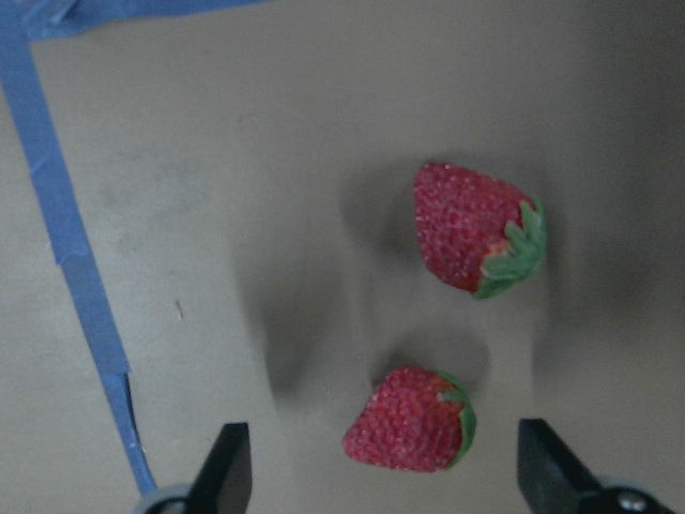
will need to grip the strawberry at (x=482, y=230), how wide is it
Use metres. around 0.034 m
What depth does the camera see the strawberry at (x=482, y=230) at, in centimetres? around 12.0 cm
